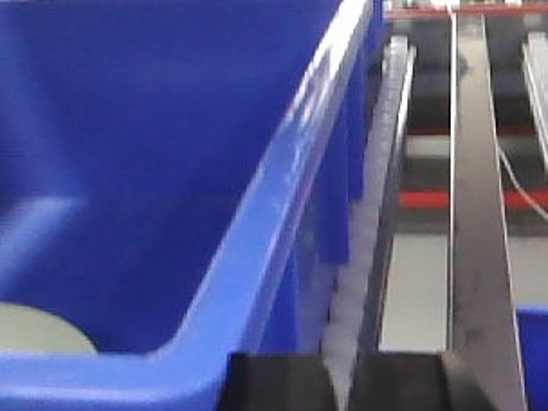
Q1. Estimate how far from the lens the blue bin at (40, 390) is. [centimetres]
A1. 23.9 centimetres.

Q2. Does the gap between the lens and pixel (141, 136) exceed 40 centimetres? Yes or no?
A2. Yes.

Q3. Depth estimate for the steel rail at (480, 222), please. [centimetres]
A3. 61.6 centimetres.

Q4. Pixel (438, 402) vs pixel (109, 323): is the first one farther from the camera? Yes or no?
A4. No.

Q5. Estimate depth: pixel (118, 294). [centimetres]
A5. 59.8 centimetres.

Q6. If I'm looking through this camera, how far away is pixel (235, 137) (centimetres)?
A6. 69.8 centimetres.

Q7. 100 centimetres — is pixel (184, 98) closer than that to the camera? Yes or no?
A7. Yes.

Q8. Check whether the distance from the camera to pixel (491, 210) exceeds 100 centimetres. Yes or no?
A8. No.

